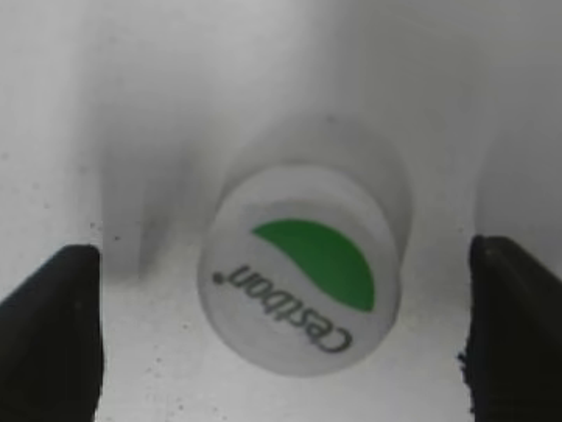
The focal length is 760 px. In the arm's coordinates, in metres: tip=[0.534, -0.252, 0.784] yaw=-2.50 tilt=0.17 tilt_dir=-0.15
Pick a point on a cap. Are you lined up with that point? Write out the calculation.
Cap: at (299, 265)
Going straight down, the gripper lands at: (285, 302)
Gap right in the image ≈ 0.003 m
Gap up in the image ≈ 0.011 m
Image right, in the arm's axes = (cos(yaw), sin(yaw)) = (cos(-2.50), sin(-2.50)) = (-0.801, -0.598)
Image up, in the arm's axes = (-sin(yaw), cos(yaw)) = (0.598, -0.801)
Move = gap right × image right + gap up × image up = 0.003 × (-0.801, -0.598) + 0.011 × (0.598, -0.801) = (0.004, -0.011) m
Target = tip + move = (0.534, -0.252) + (0.004, -0.011) = (0.538, -0.263) m
Length of the move = √(0.004² + (-0.011)²) = 0.012 m
Lined up (within 0.02 m)? 0.012 < 0.02, so yes
